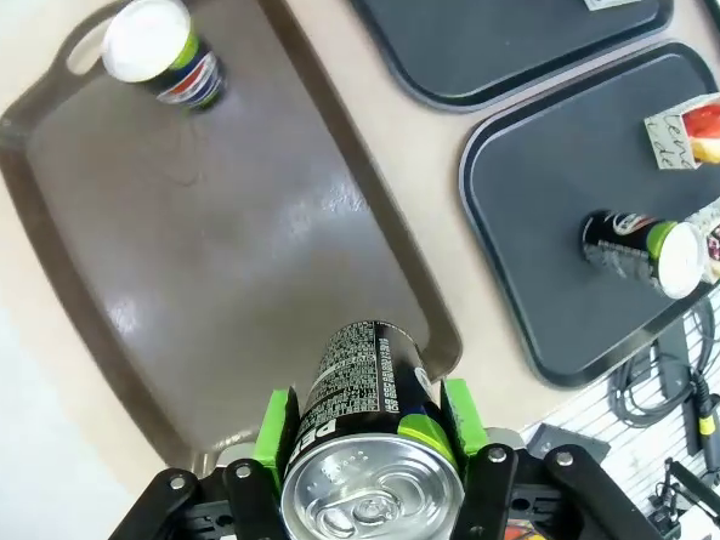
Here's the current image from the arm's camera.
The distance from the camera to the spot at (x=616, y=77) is 34 centimetres.
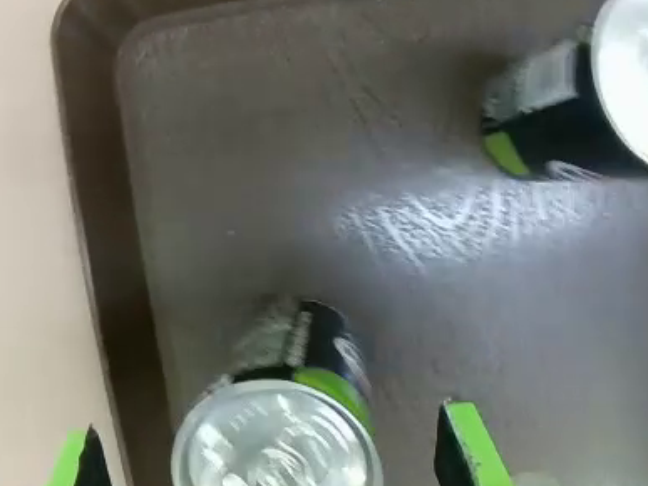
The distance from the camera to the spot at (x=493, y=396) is 27 centimetres.
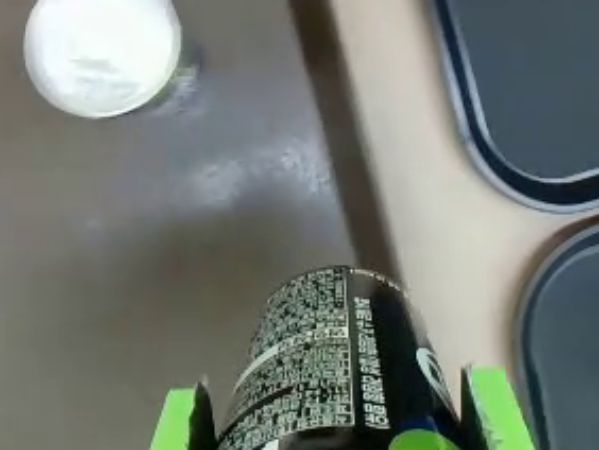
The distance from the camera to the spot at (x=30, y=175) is 37 centimetres.
